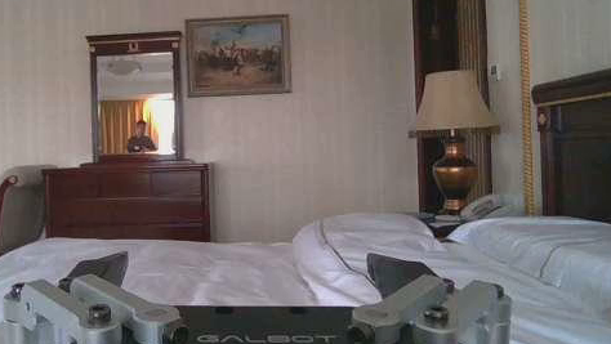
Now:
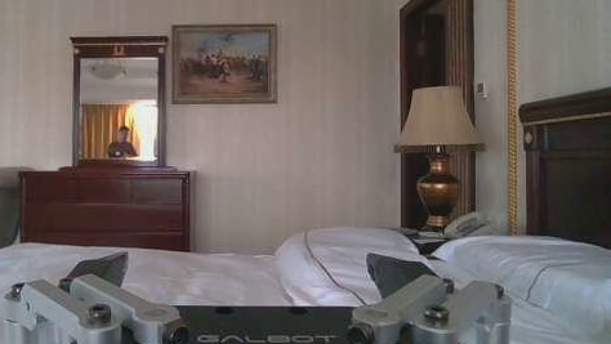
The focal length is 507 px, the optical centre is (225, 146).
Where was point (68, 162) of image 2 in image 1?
[89, 159]
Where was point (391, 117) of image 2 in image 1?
[406, 103]
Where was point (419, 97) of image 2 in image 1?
[432, 81]
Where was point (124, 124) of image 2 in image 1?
[142, 119]
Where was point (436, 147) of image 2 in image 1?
[450, 131]
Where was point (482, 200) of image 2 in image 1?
[499, 181]
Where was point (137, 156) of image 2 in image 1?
[156, 150]
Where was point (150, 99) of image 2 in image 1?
[166, 94]
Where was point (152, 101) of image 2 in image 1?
[169, 95]
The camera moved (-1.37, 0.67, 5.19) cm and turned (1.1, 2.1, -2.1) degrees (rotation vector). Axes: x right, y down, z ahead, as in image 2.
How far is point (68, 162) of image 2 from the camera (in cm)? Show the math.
In image 1: (89, 159)
Lens distortion: small
Corrected for the turn = (89, 159) rotated by (-1.1, -2.1, 2.1) degrees = (68, 164)
Shift in y = 164 - 162 = 2 px, too small to triangulate
Depth by eye ≈ 386.6 cm
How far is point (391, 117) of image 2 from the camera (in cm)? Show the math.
In image 1: (406, 103)
Lens distortion: small
Corrected for the turn = (406, 103) rotated by (-1.1, -2.1, 2.1) degrees = (386, 119)
Shift in x = 386 - 391 = -5 px, too small to triangulate
Depth by eye ≈ 383.2 cm
